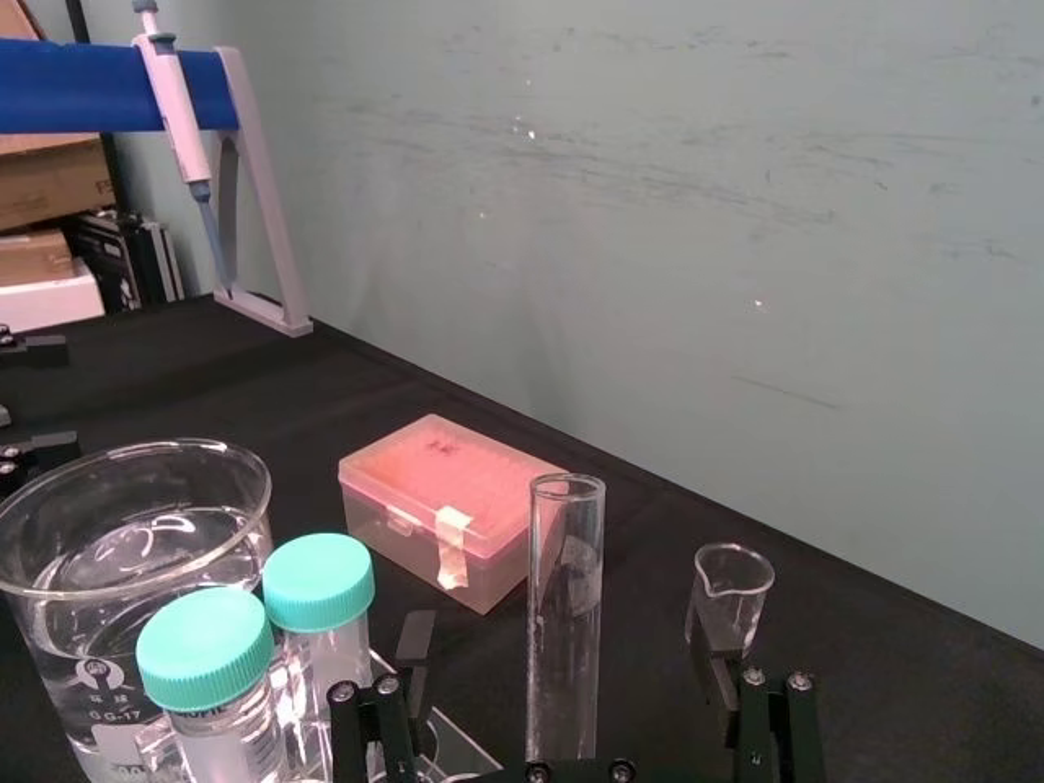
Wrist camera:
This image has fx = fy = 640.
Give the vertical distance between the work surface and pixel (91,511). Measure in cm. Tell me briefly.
It's 10.8 cm up.
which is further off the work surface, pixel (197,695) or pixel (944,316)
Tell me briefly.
Pixel (197,695) is higher.
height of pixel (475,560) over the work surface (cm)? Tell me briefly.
It's 4.1 cm up.
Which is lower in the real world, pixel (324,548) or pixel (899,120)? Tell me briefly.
Pixel (324,548) is lower.
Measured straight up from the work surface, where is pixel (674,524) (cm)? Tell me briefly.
It's 0.0 cm up.
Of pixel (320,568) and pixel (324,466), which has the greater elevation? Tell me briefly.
Pixel (320,568) is higher.
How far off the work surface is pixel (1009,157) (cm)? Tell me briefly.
It's 22.0 cm up.
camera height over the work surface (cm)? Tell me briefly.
It's 27.3 cm up.
